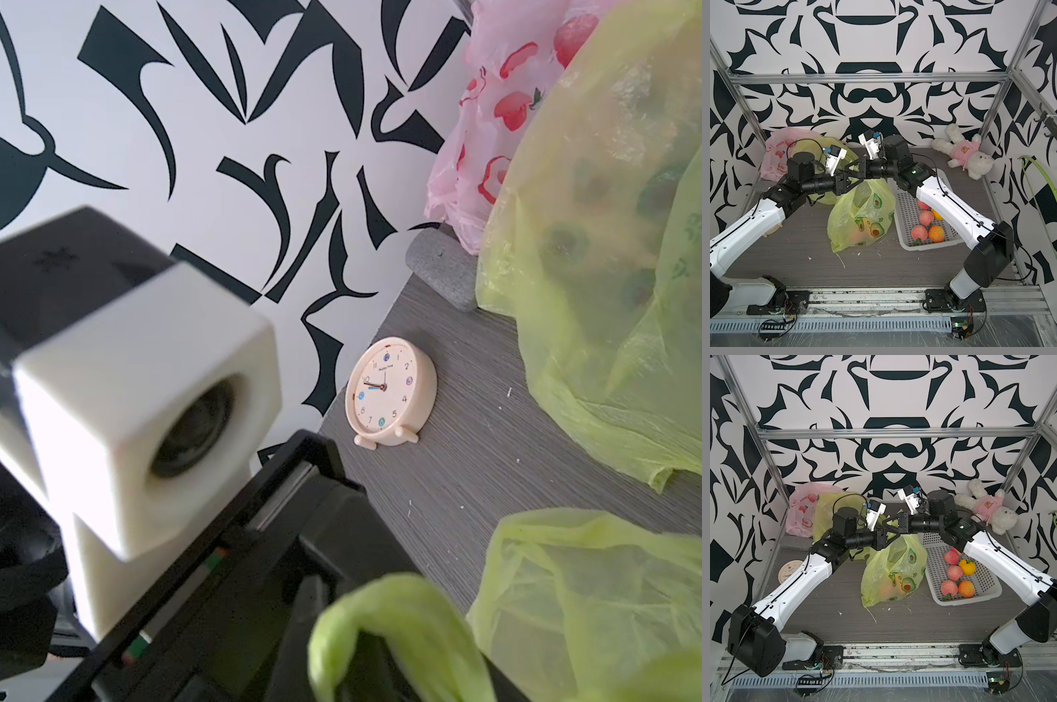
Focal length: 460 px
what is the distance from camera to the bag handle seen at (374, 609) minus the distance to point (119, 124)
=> -425 mm
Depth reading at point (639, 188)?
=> 423 mm
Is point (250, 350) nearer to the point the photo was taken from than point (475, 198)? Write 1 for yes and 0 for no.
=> 1
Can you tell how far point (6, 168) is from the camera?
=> 475 mm
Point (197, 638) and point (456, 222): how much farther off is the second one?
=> 474 mm
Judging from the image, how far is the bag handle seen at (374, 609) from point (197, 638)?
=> 44 mm
